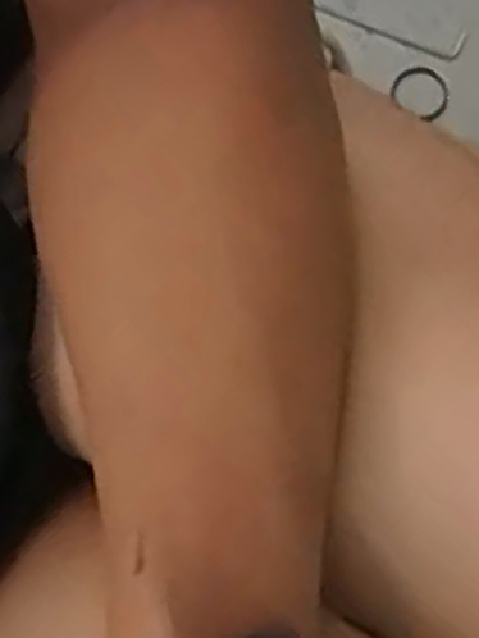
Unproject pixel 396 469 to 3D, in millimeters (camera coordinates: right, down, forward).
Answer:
(48, 45, 306)

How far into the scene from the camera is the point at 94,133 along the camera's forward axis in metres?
0.29

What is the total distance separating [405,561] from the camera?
30.5cm

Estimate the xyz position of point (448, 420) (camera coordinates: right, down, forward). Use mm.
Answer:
(64, 31, 309)

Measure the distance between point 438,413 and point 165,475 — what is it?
9.1 centimetres

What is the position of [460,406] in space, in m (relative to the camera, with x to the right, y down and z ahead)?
(0.068, 0.027, 0.310)

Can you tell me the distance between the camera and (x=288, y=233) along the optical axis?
300 mm

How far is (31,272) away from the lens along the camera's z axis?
0.38m

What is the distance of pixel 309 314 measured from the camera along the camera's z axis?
11.89 inches

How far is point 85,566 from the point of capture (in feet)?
1.35

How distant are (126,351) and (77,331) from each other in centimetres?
2.4

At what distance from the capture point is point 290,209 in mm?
298

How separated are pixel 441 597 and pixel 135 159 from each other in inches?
6.16

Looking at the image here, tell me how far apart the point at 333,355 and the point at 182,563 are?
8.0 cm

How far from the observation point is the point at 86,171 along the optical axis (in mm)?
293

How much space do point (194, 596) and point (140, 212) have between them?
0.344 feet

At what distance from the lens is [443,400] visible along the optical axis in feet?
1.02
